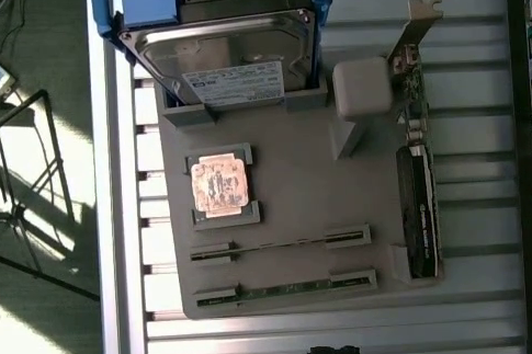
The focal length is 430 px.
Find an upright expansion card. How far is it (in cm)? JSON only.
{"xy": [418, 207], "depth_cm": 28.8}
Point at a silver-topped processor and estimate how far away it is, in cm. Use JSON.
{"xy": [222, 185], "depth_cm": 34.6}
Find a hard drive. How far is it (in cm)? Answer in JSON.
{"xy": [227, 54], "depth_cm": 24.5}
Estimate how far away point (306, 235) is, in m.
0.359
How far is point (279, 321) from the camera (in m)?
0.363
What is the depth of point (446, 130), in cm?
36.9
